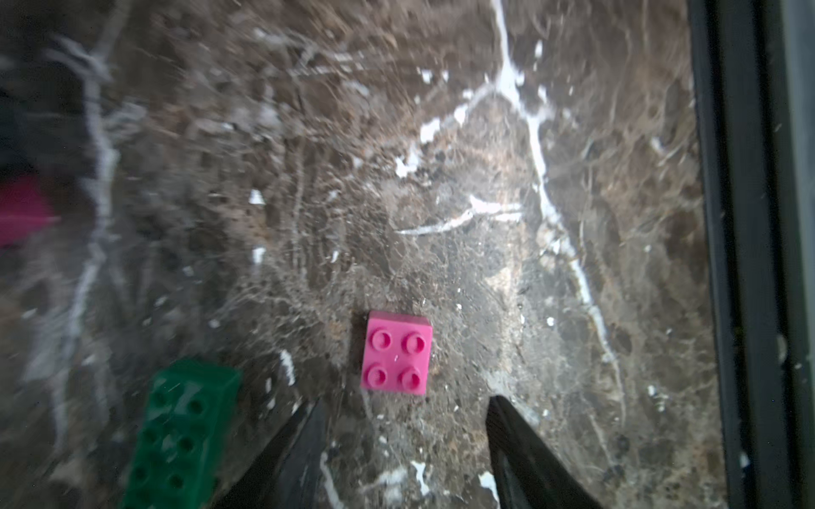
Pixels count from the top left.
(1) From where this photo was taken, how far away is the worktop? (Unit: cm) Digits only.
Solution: 15.9
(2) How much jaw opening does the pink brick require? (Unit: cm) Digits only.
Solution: 3.2
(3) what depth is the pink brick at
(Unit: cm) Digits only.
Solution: 13.7
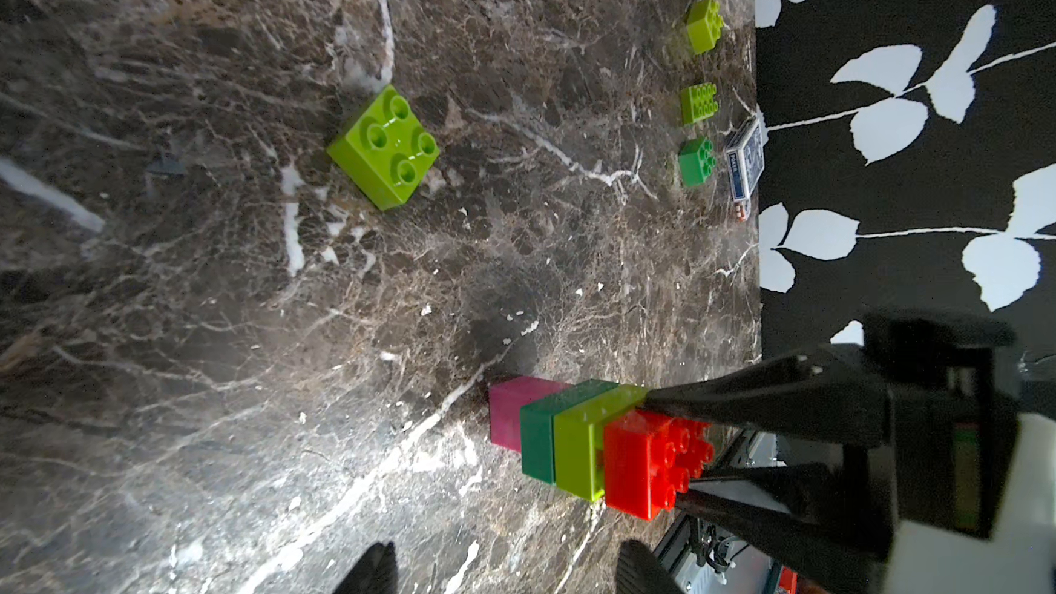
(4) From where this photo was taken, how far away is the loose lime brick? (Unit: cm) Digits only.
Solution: 15.6
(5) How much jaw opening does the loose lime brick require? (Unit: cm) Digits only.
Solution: 3.6
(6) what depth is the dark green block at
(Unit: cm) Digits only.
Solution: 39.8
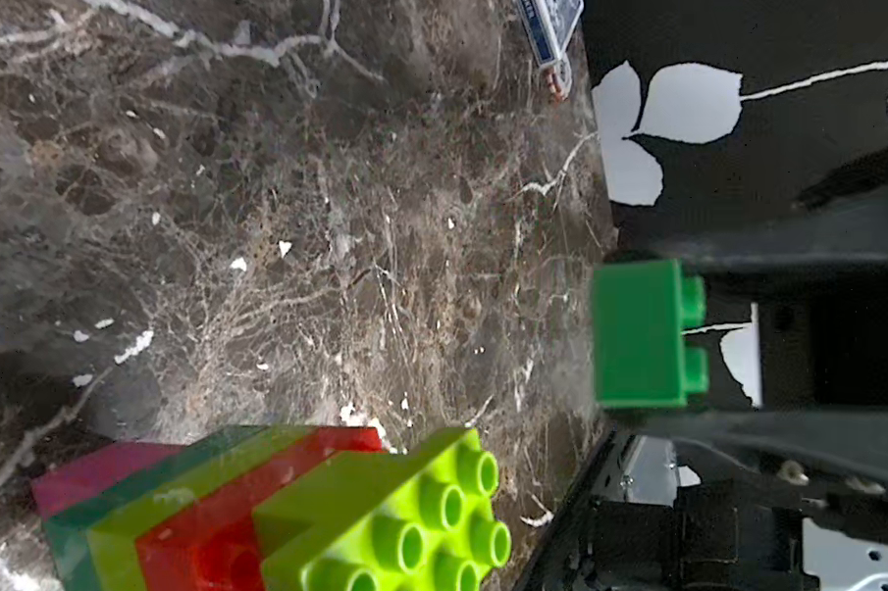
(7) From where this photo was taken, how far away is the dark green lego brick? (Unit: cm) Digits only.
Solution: 15.3
